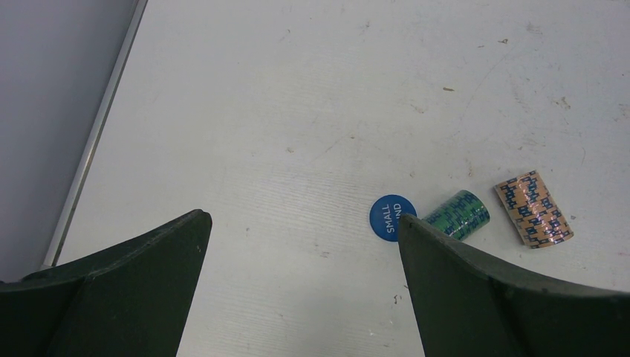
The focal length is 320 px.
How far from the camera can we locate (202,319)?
12.89 inches

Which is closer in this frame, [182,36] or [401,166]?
[401,166]

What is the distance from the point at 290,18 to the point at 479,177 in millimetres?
293

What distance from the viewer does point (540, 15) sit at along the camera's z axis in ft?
1.241

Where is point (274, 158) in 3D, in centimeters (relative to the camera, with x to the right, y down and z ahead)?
(-4.3, -2.7, 36.0)

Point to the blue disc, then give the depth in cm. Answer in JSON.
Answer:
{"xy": [388, 216], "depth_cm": 33.6}

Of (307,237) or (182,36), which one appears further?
(182,36)

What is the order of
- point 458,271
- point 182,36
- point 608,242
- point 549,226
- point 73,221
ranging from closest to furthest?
point 458,271 < point 549,226 < point 608,242 < point 73,221 < point 182,36

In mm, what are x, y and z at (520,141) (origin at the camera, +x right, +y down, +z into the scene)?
(226, -44, 347)

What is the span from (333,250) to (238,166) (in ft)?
0.459

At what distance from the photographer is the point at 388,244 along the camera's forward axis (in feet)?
1.089

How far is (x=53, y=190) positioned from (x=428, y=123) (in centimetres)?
44.7

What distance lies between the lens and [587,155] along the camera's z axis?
1.111 ft

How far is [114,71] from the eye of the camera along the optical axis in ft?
1.380

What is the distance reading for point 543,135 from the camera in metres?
0.347

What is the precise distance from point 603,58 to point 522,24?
0.095m

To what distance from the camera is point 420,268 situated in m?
0.116

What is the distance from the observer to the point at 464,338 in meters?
0.082
